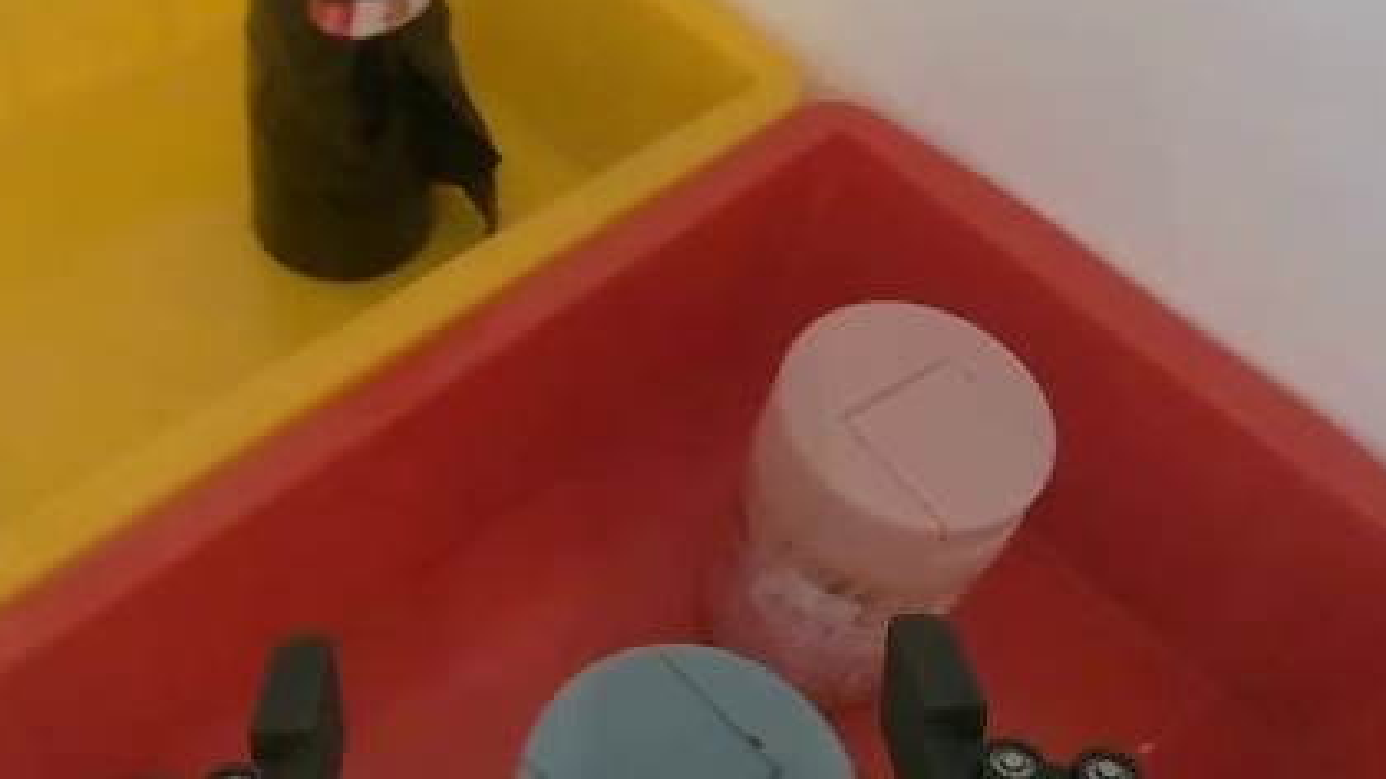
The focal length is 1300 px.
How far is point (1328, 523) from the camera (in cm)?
24.4
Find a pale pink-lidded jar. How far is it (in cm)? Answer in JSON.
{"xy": [892, 450], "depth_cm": 21.9}
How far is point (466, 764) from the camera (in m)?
0.26
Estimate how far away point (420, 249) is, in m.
0.33
